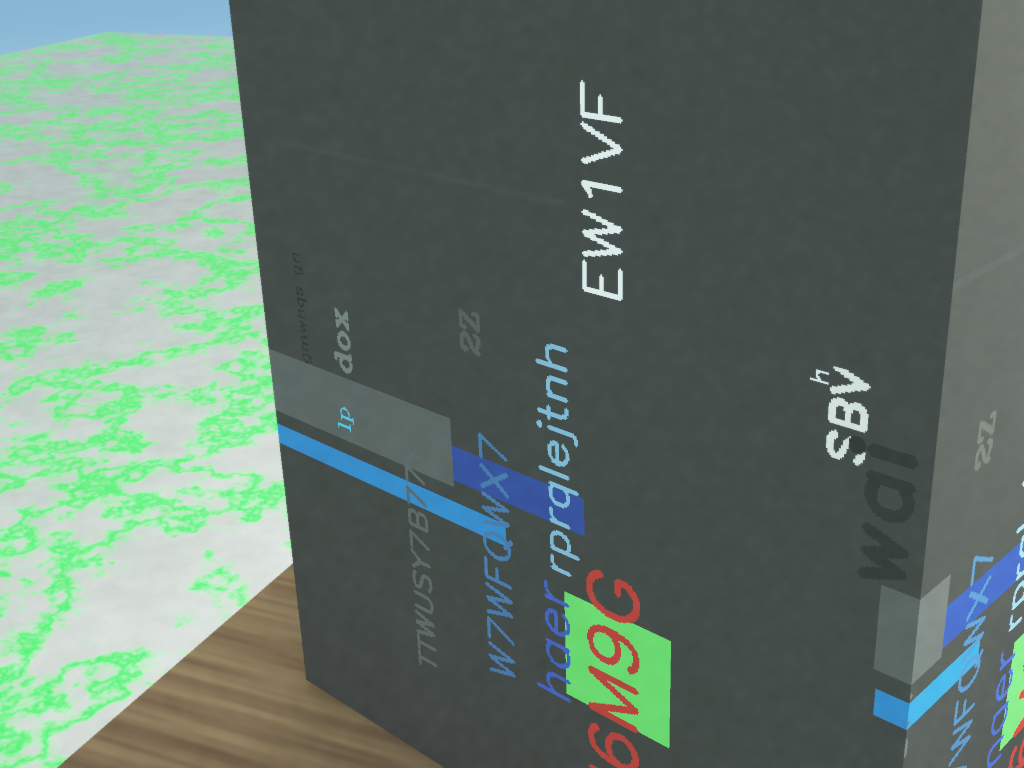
The depth of pixel [891, 389] is 0.194 metres.
Pixel [567, 0] sits 0.214 metres from the camera.
Pixel [706, 329] lies at roughly 0.215 metres from the camera.
The distance from the camera to pixel [173, 323] minus the distance to pixel [965, 500] comes out to 2.198 metres.
Seen from the camera, pixel [653, 727] lies at a depth of 0.255 metres.
